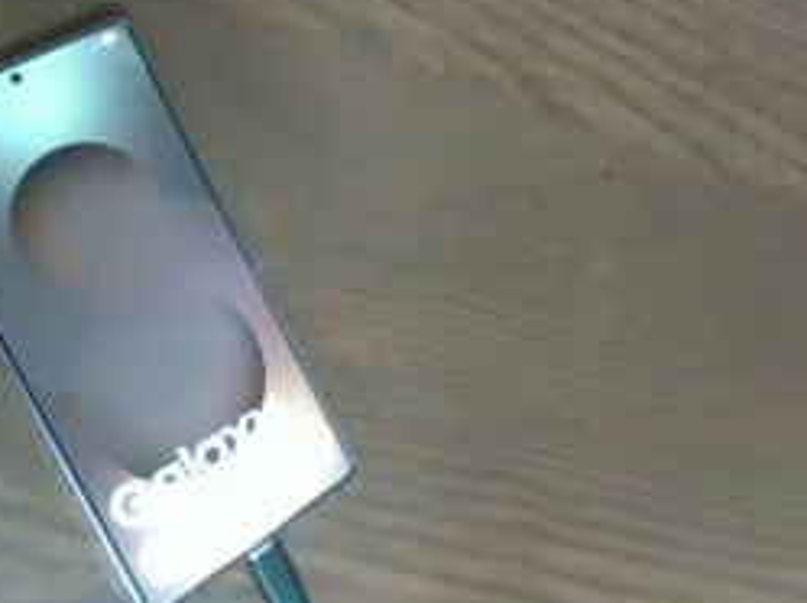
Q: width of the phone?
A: Roughly 74 mm
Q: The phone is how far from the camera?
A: Roughly 308 mm
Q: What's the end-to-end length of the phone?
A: Roughly 161 mm
